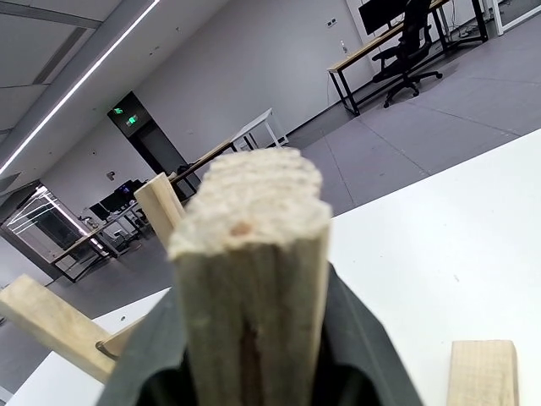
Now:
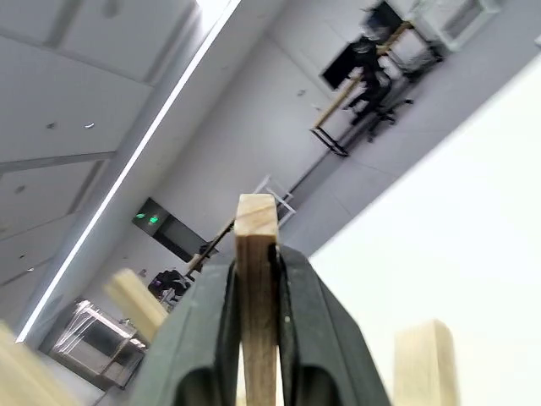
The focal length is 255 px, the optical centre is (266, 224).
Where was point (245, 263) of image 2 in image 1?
on the gripper
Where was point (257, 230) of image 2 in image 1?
moved
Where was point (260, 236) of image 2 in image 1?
moved
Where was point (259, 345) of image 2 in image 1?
moved
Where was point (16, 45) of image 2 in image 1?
out of view
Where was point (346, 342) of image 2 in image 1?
on the gripper
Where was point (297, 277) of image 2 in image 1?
on the gripper
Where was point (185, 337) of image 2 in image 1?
on the gripper
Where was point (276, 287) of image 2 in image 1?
on the gripper
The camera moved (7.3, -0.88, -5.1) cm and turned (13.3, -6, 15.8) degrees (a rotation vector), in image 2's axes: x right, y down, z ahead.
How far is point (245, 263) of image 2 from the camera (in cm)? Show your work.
Same point in image 1: it moves with the camera, so can't triangulate
Depth ≈ 7.8 cm
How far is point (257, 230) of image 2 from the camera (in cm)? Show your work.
Same point in image 1: it moved, so can't triangulate
Depth ≈ 7.8 cm
